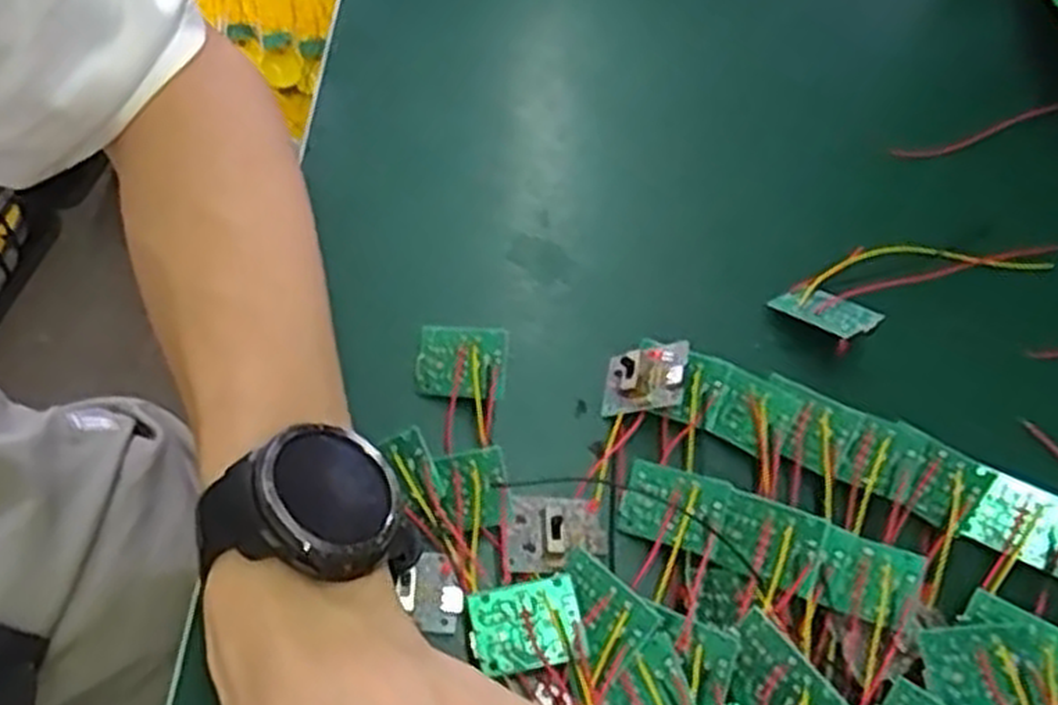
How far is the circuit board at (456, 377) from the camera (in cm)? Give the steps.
Endpoints: (414, 362), (506, 362)
Actual size ≈ 3.5 cm
Size in pixels = 506 − 414 = 92 px
Focal length ≈ 930 px
Depth = focal length × actual size ÷ size in pixels = 930 × 3.5 ÷ 92 = 35.4 cm
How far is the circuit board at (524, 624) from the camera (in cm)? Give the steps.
Endpoints: (469, 640), (580, 613)
Actual size ≈ 3.7 cm
Size in pixels = √((580 − 469)² + (640 − 613)²) = 114 px
Depth = focal length × actual size ÷ size in pixels = 930 × 3.7 ÷ 114 = 30.2 cm
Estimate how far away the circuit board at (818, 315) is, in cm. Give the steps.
Endpoints: (766, 304), (884, 317)
Actual size ≈ 4.6 cm
Size in pixels = √((884 − 766)² + (317 − 304)²) = 119 px
Depth = focal length × actual size ÷ size in pixels = 930 × 4.6 ÷ 119 = 35.9 cm
